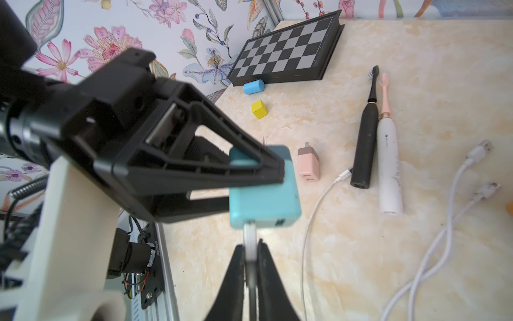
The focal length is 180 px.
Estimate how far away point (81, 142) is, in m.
0.071
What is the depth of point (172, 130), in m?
0.099
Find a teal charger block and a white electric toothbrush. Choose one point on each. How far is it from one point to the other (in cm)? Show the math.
Teal charger block: pixel (266, 204), depth ≈ 9.7 cm
White electric toothbrush: pixel (391, 196), depth ≈ 22.8 cm
Difference across the image ≈ 17.2 cm
Depth difference = 22.8 − 9.7 = 13.1 cm
Total distance = √(difference across the image² + depth difference²) = √(17.2² + 13.1²) = 21.6 cm
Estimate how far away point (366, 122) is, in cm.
28.6
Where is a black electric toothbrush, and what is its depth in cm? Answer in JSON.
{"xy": [364, 155], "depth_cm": 26.8}
